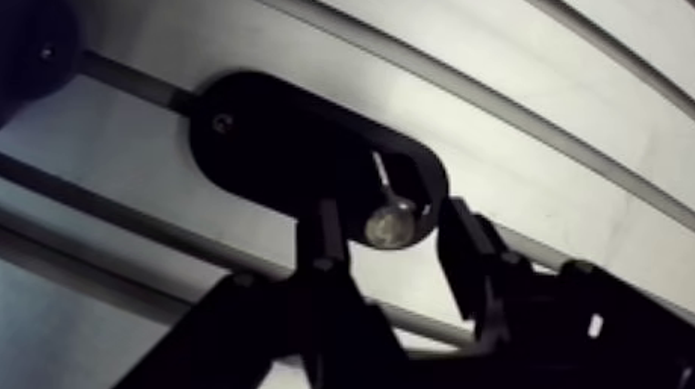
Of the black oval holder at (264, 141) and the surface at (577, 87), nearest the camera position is the black oval holder at (264, 141).
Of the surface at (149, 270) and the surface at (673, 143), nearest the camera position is the surface at (149, 270).
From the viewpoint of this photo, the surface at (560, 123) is 242 millimetres away.
